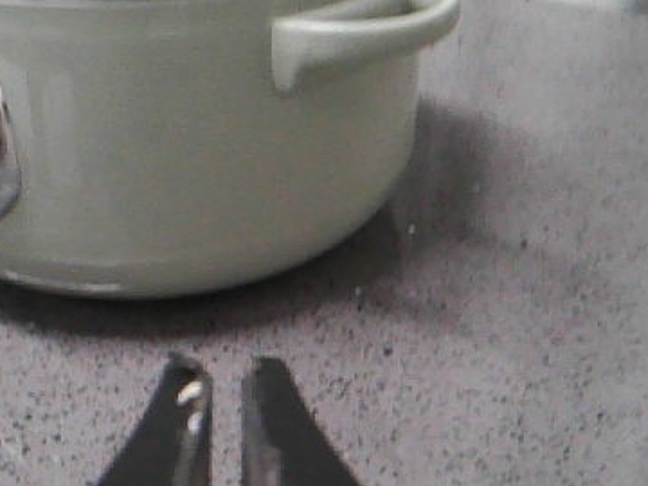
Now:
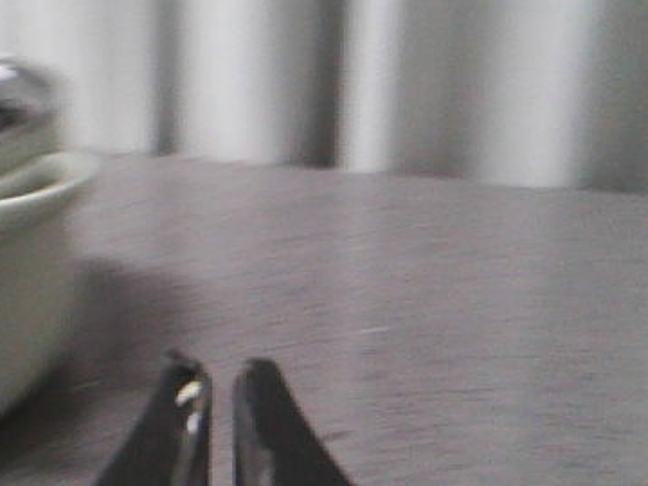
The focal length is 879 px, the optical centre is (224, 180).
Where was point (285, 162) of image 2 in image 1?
[638, 11]
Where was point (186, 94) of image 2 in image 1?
out of view
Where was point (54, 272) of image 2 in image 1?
[398, 107]
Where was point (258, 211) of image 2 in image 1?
[605, 64]
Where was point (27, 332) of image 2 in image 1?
[363, 166]
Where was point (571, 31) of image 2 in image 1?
out of view
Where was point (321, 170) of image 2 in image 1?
out of view
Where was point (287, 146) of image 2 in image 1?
out of view
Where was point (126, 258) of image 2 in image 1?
[450, 99]
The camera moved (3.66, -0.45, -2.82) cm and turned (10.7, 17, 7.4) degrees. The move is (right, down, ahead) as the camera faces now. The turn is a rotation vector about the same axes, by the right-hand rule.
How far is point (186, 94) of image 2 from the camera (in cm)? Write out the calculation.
Same point in image 1: out of view, so can't triangulate
Depth by eye ≈ 73.7 cm
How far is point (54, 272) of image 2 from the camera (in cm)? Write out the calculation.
Same point in image 1: (398, 107)
Lens distortion: small
Without the rotation = (398, 107) rotated by (-10.7, -17, -7.4) degrees = (135, 268)
Disparity in x = 135 - 54 = 81 px
Pixels from centre = 135 - 224 = -89 px
Depth = (focal length × move right - pixels from centre × move ahead) / disparity = (879 × 3.66 - (-89) × (-2.82)) / 81 = (3217.14 - 250.98) / 81 = 2966.16 / 81 = 36.6 cm
